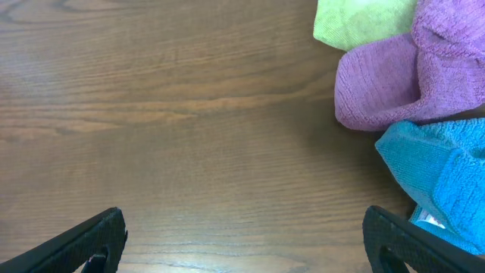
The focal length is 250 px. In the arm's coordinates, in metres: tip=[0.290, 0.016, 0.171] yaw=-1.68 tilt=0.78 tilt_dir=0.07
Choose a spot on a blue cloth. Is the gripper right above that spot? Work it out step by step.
Blue cloth: at (433, 152)
Where the gripper would land: (268, 222)
Offset right in the image ≈ 0.138 m
Offset up in the image ≈ 0.054 m
Image right, in the arm's axes = (cos(yaw), sin(yaw)) = (cos(-1.68), sin(-1.68)) = (-0.109, -0.994)
Image up, in the arm's axes = (-sin(yaw), cos(yaw)) = (0.994, -0.109)
Move = offset right × image right + offset up × image up = 0.138 × (-0.109, -0.994) + 0.054 × (0.994, -0.109) = (0.039, -0.143) m
Target = tip + move = (0.290, 0.016) + (0.039, -0.143) = (0.329, -0.127) m
Distance to move = √(0.039² + (-0.143)²) = 0.148 m
Lined up (within 0.02 m)? 0.148 ≥ 0.02, so no
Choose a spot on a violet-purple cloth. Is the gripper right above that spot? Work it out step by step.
Violet-purple cloth: at (411, 75)
Where the gripper would land: (268, 222)
Offset right in the image ≈ 0.159 m
Offset up in the image ≈ 0.151 m
Image right, in the arm's axes = (cos(yaw), sin(yaw)) = (cos(-1.68), sin(-1.68)) = (-0.109, -0.994)
Image up, in the arm's axes = (-sin(yaw), cos(yaw)) = (0.994, -0.109)
Move = offset right × image right + offset up × image up = 0.159 × (-0.109, -0.994) + 0.151 × (0.994, -0.109) = (0.133, -0.175) m
Target = tip + move = (0.290, 0.016) + (0.133, -0.175) = (0.423, -0.159) m
Distance to move = √(0.133² + (-0.175)²) = 0.220 m
Lined up (within 0.02 m)? 0.220 ≥ 0.02, so no
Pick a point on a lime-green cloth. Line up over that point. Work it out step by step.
Lime-green cloth: at (354, 22)
Where the gripper would land: (268, 222)
Offset right in the image ≈ 0.109 m
Offset up in the image ≈ 0.225 m
Image right, in the arm's axes = (cos(yaw), sin(yaw)) = (cos(-1.68), sin(-1.68)) = (-0.109, -0.994)
Image up, in the arm's axes = (-sin(yaw), cos(yaw)) = (0.994, -0.109)
Move = offset right × image right + offset up × image up = 0.109 × (-0.109, -0.994) + 0.225 × (0.994, -0.109) = (0.212, -0.133) m
Target = tip + move = (0.290, 0.016) + (0.212, -0.133) = (0.502, -0.117) m
Distance to move = √(0.212² + (-0.133)²) = 0.250 m
Lined up to begin with (within 0.02 m)? 0.250 ≥ 0.02, so no
